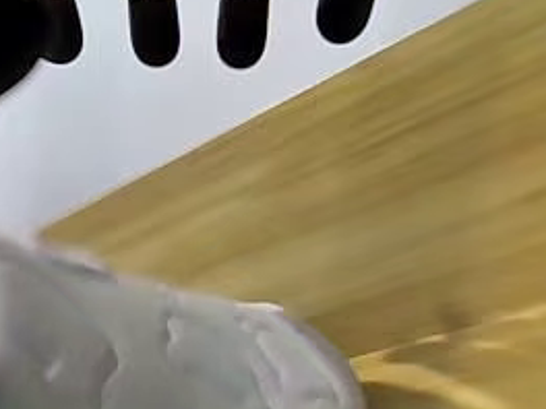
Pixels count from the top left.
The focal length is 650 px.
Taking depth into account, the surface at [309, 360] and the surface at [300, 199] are 0.084 m apart.
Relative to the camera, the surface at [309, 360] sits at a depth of 0.102 m.
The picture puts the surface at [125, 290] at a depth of 0.099 m.
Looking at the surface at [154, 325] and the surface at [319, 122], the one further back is the surface at [319, 122].
